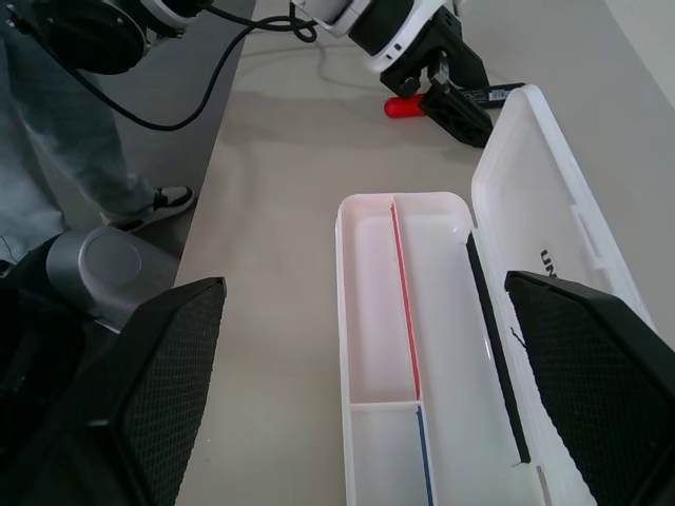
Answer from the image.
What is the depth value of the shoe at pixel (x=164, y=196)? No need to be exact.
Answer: 108 cm.
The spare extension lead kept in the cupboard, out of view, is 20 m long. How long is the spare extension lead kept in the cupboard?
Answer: The spare extension lead is 20 m long.
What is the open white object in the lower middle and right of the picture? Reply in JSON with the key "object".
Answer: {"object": "plastic box with a hinged lid"}
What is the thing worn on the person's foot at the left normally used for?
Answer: Protecting the foot when walking
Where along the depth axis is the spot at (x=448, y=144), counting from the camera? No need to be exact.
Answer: 33 cm.
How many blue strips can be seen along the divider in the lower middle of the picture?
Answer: Just one
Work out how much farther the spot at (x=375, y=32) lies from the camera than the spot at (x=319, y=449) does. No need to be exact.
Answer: 7 cm.
